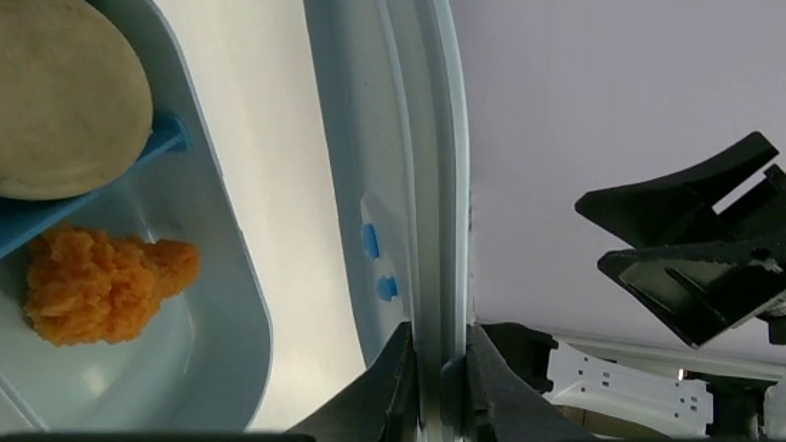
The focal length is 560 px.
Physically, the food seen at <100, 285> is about 5cm in length.
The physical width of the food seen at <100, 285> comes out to 3cm.
